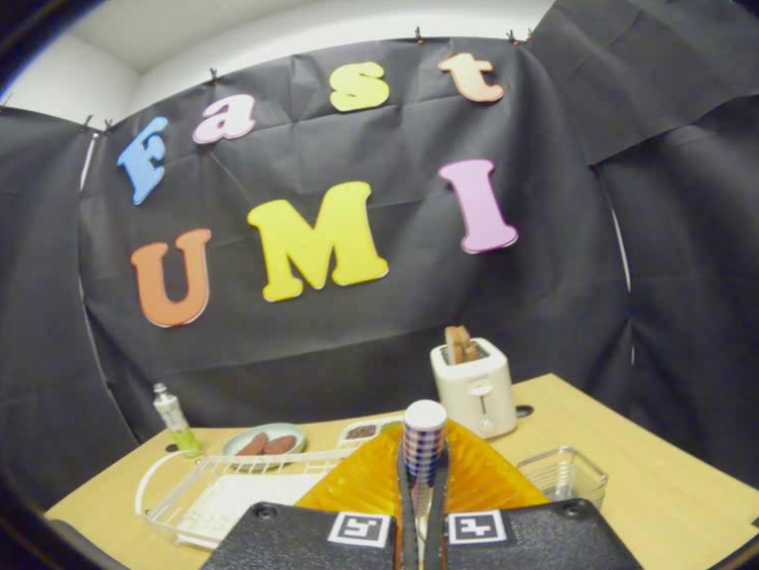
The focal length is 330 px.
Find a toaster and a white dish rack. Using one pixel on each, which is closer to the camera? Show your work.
Toaster: pixel (475, 384), depth ≈ 51.3 cm
White dish rack: pixel (228, 482), depth ≈ 40.2 cm
Comparison: 40.2 < 51.3
Closer: white dish rack
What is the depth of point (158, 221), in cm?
72.2
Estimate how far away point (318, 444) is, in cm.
59.4
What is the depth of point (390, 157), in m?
0.844
